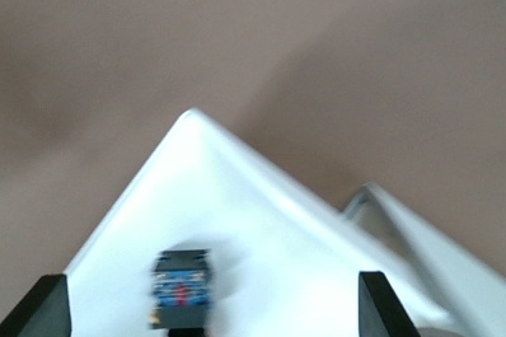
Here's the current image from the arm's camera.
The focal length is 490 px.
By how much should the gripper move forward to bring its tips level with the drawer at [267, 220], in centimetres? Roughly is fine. Approximately 16 centimetres
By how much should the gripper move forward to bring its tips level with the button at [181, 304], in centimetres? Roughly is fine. Approximately 13 centimetres
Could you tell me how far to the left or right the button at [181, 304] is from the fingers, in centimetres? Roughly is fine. Left by 3 centimetres
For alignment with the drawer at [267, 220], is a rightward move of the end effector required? Yes
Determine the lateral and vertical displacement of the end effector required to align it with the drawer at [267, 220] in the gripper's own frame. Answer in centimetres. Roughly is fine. Right by 3 centimetres / down by 4 centimetres
